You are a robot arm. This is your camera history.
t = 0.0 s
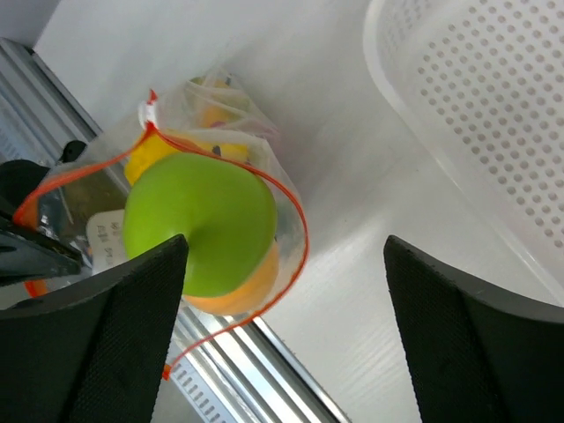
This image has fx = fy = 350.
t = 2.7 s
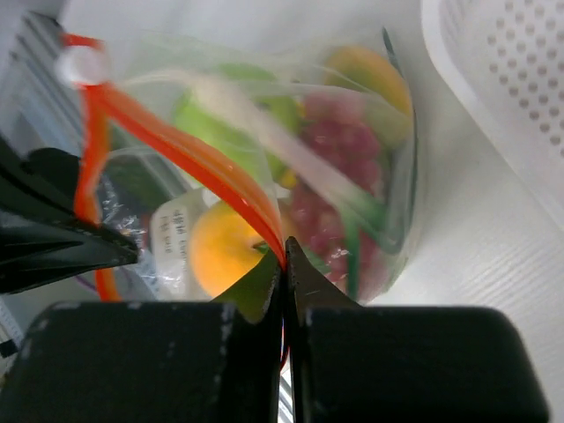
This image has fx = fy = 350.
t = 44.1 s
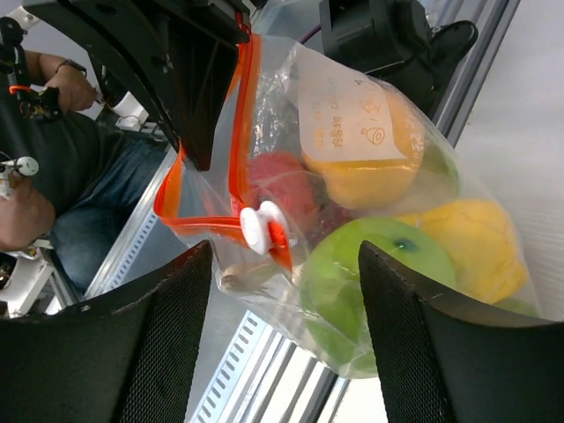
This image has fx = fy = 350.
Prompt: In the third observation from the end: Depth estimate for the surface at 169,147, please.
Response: 20.0 centimeters

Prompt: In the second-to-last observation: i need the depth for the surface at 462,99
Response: 21.6 centimeters

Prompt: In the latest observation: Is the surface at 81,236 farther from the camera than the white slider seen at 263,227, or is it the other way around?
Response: The surface at 81,236

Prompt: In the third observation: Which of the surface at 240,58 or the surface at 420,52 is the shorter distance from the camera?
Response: The surface at 240,58

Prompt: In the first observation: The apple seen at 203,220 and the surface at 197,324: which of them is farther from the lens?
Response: The surface at 197,324

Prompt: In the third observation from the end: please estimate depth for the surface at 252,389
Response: 40.8 centimeters

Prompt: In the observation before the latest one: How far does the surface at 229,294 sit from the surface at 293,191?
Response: 17.5 centimeters

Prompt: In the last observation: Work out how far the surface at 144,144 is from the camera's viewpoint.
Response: 109.5 centimeters

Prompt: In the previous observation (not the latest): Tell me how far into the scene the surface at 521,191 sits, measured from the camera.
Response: 27.3 centimeters

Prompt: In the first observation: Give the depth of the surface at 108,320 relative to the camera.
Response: 8.0 centimeters

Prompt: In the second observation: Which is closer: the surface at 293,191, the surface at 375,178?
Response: The surface at 293,191

